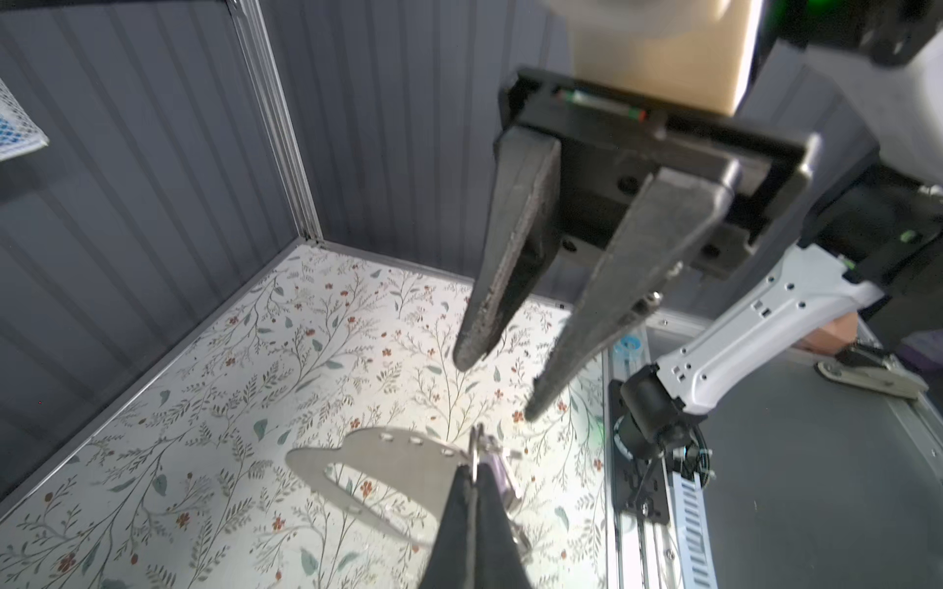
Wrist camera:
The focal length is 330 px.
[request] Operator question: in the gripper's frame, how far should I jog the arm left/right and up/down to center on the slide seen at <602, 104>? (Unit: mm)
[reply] 44 right; 91 up
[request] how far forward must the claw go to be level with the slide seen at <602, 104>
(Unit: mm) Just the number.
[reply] 62
